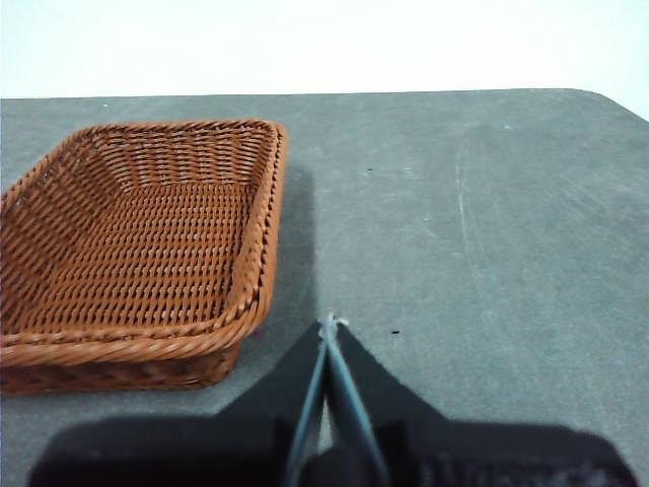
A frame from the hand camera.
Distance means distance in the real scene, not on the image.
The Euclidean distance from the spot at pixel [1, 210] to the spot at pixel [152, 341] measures seventeen centimetres.
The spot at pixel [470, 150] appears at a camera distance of fifty-three centimetres.
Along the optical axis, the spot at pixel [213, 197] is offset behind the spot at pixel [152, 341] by twenty-one centimetres.
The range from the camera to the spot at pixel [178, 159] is forty-three centimetres.
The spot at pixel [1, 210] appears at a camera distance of twenty-nine centimetres.
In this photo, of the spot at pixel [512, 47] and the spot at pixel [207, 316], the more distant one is the spot at pixel [512, 47].
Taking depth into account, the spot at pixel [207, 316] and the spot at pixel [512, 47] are sixty-one centimetres apart.
